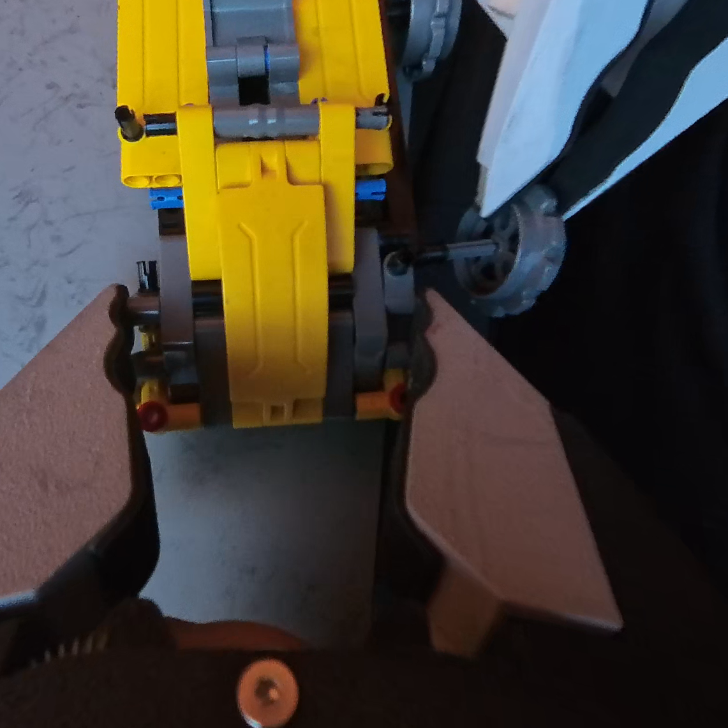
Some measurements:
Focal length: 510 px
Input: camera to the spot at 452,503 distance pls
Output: It's roughly 7.8 cm from the lens.
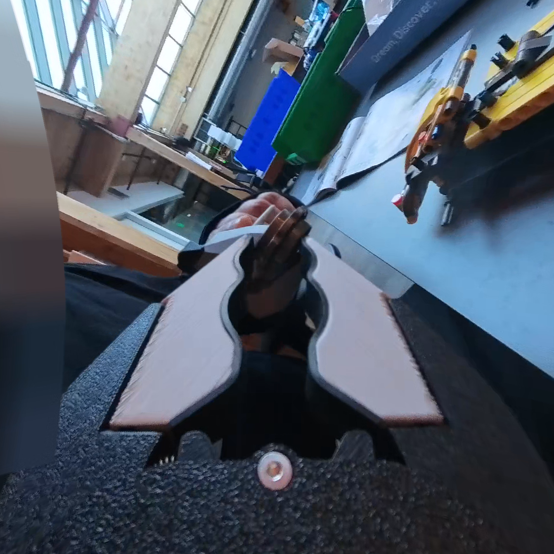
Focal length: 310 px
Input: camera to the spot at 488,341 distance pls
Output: It's roughly 14.7 cm from the lens.
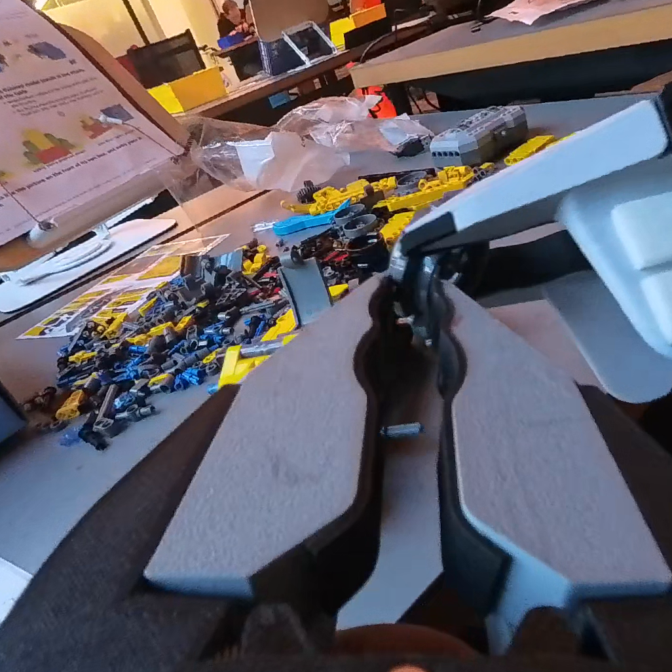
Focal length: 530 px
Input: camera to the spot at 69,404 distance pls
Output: It's roughly 37.7 cm from the lens.
